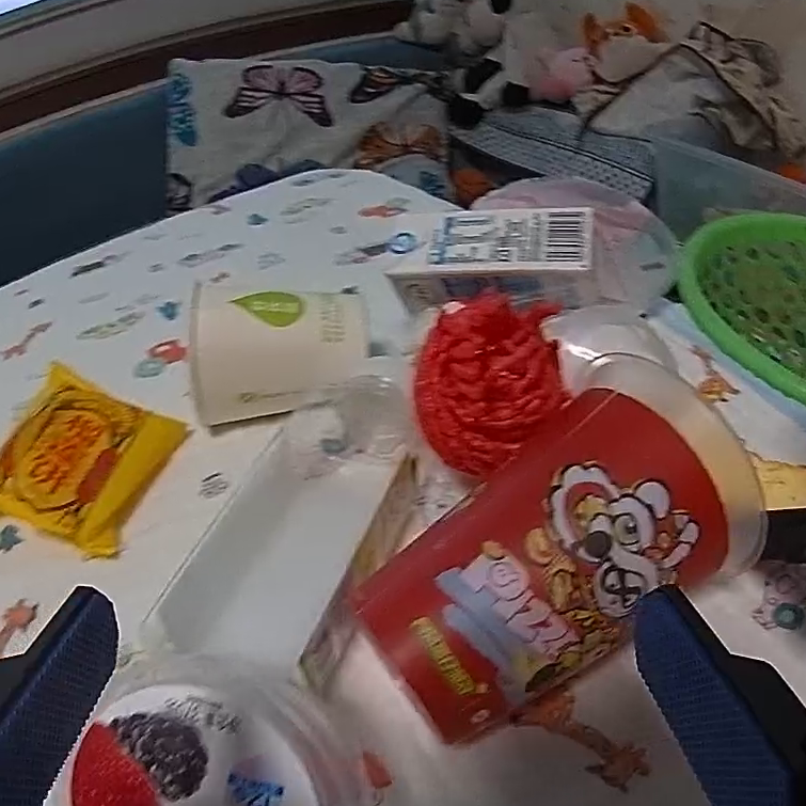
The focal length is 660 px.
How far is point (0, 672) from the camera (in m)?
0.079
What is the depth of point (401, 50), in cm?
135.4
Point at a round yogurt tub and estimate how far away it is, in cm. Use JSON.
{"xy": [214, 803], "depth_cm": 14.3}
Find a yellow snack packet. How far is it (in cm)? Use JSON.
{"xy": [72, 471], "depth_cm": 27.9}
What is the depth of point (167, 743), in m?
0.151
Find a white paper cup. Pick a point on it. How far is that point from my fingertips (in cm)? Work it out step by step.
Where the fingertips would meet: pixel (368, 580), depth ≈ 13.1 cm
White paper cup: pixel (262, 350), depth ≈ 29.5 cm
Forward = object depth - fingertip depth = 29.5 - 13.1 = 16.4 cm
Right of the fingertips ≈ -4.9 cm
Down from the fingertips ≈ -6.1 cm
Straight-line distance = √(forward² + right² + down²) = √(16.4² + (-4.9)² + (-6.1)²) = 18.2 cm
